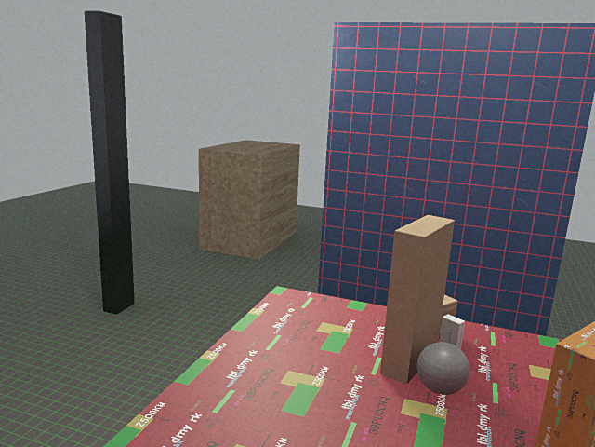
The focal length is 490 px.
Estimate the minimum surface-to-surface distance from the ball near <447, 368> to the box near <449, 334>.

64 millimeters

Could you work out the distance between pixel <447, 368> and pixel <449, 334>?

132 millimeters

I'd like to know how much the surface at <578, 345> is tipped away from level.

1 deg

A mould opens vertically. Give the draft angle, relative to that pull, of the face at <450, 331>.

0 deg

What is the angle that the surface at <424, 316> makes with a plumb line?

0 deg

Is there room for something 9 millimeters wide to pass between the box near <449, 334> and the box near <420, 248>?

no

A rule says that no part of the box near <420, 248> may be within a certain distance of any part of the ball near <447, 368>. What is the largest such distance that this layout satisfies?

7 millimeters

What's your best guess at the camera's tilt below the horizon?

15 deg

